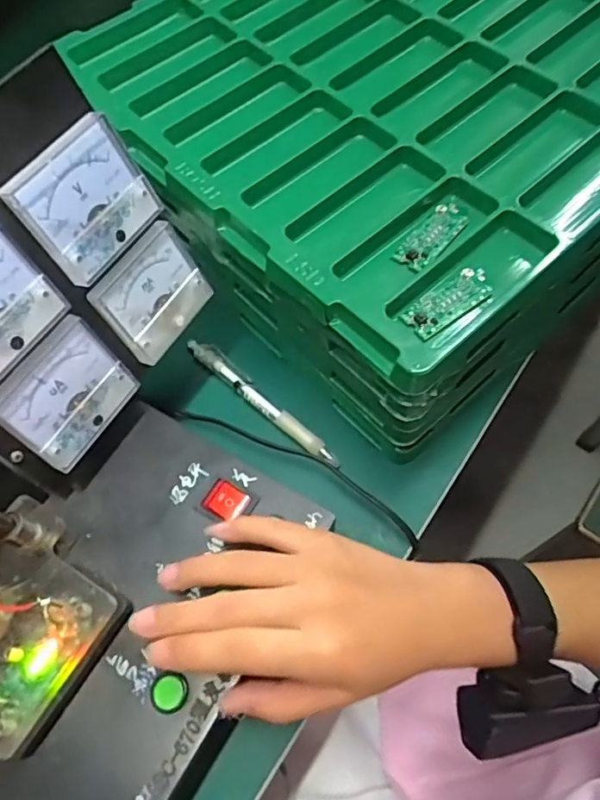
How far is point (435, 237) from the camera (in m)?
0.350
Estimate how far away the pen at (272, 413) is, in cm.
40.7
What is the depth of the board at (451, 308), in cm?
32.7
